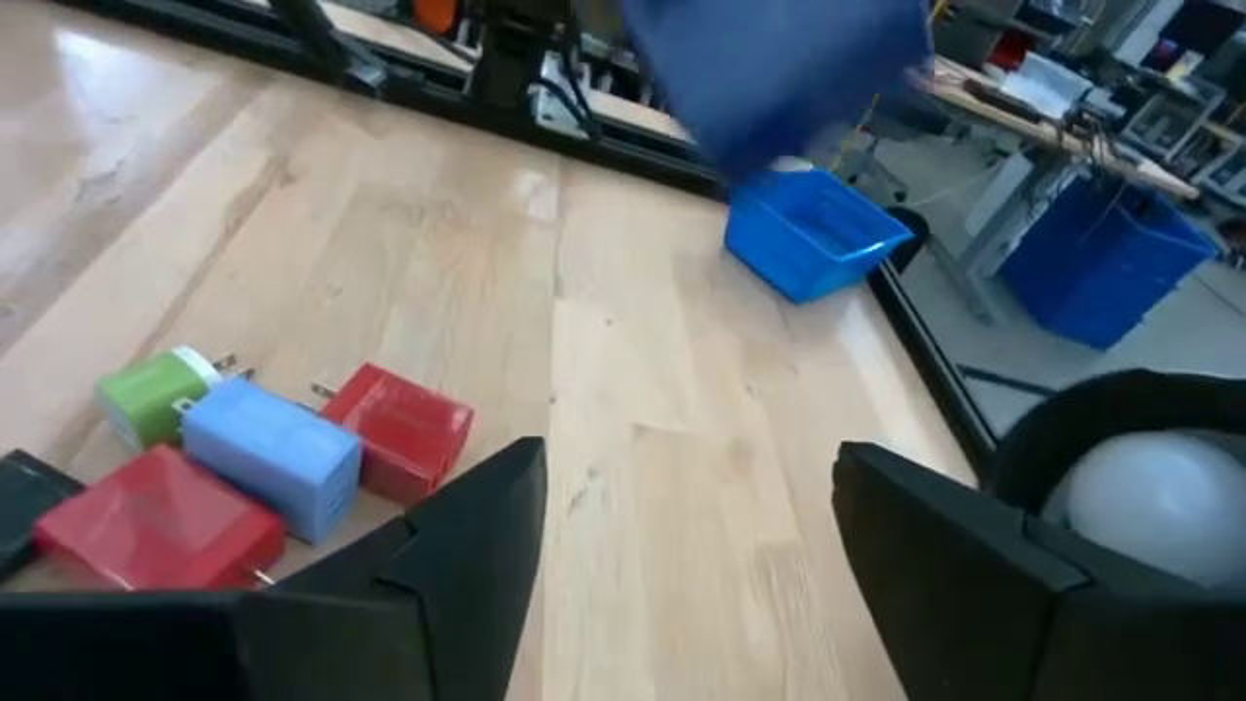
Question: Need depth of the light blue plug block at (265, 444) from the camera.
a. 32.7cm
b. 22.4cm
Answer: b. 22.4cm

Question: length the light blue plug block at (265, 444) please
a. 10.3cm
b. 16.2cm
c. 6.6cm
Answer: c. 6.6cm

Question: distance camera the red block at (409, 421)
a. 53.8cm
b. 27.3cm
Answer: b. 27.3cm

Question: How wide does the hand have to open to take the light blue plug block at (265, 444)?
a. 7.5cm
b. 3.8cm
Answer: b. 3.8cm

Question: Looking at the picture, what's the actual width of the red block at (409, 421)?
a. 3.0cm
b. 5.8cm
c. 20.8cm
d. 10.9cm
Answer: b. 5.8cm

